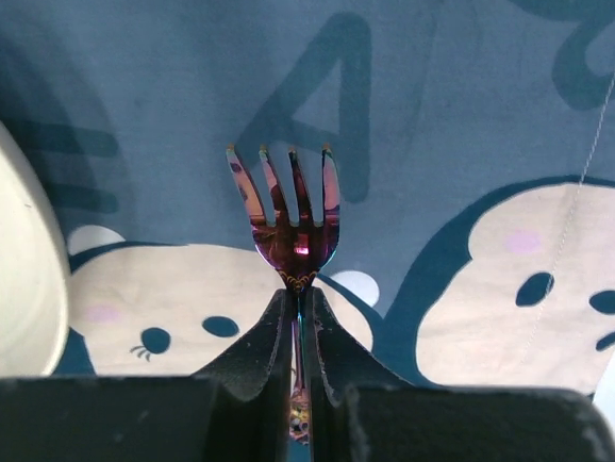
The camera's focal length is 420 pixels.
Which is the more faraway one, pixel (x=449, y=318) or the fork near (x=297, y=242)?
pixel (x=449, y=318)
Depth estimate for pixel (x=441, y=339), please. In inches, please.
about 7.6 in
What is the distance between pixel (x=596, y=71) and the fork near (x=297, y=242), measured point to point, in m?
about 0.109 m
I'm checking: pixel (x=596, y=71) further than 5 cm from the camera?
yes
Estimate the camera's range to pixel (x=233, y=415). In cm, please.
about 3.5 cm
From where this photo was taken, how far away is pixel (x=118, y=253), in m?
about 0.162 m
